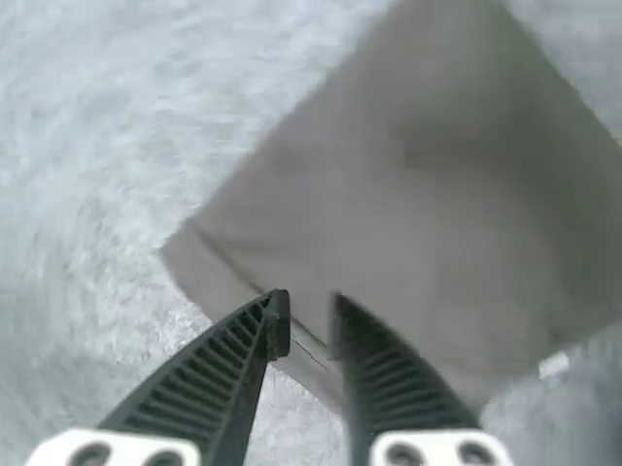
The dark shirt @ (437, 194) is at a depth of 203 mm.
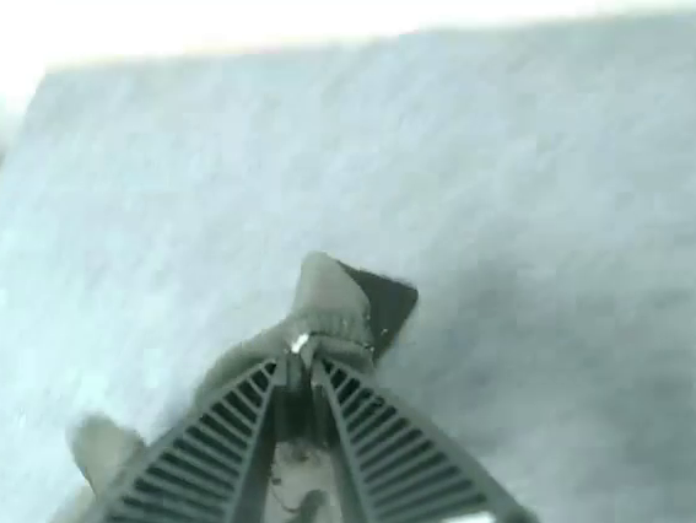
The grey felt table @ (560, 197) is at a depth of 361 mm.
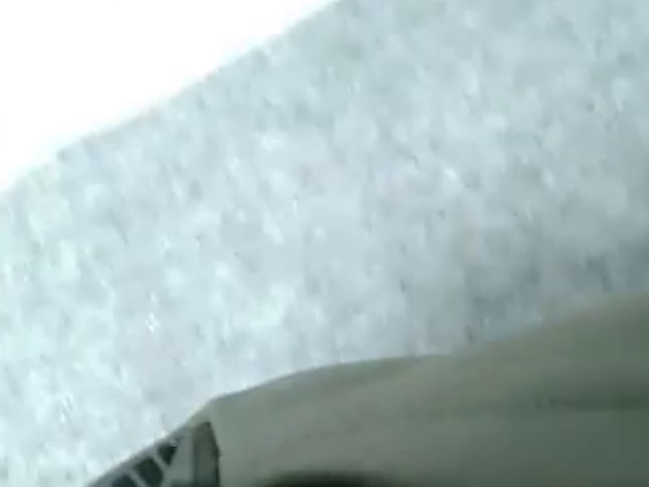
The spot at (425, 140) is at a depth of 329 mm.
